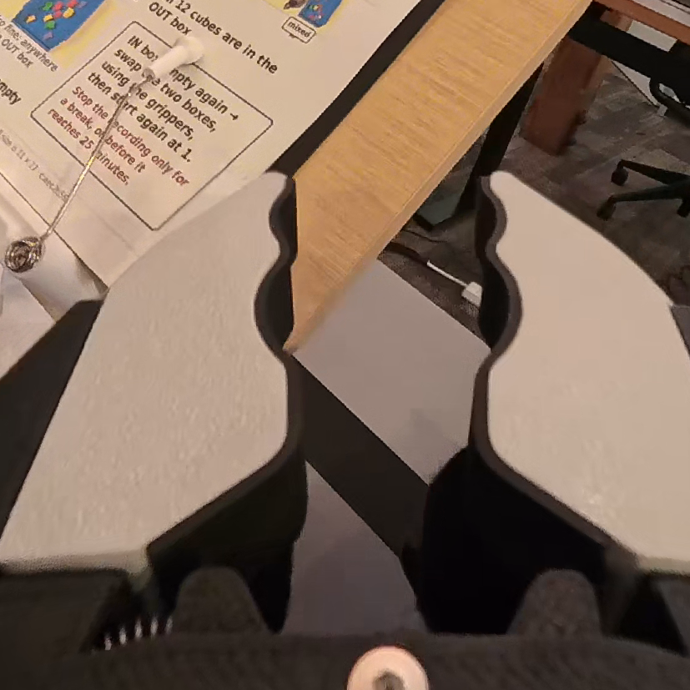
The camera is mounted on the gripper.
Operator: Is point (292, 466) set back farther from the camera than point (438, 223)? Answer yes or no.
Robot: no
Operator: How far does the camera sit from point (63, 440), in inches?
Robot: 3.1 inches
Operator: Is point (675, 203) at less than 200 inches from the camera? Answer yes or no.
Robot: yes
